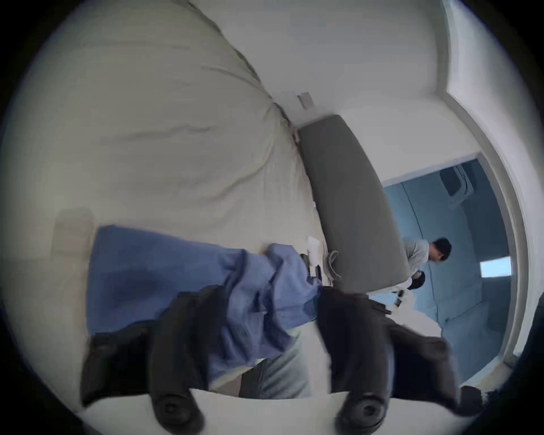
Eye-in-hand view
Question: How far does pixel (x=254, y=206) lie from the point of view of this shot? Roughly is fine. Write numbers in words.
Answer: thirty-four centimetres

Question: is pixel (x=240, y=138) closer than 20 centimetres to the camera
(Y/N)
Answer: N

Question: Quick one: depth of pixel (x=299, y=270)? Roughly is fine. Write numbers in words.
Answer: thirty centimetres

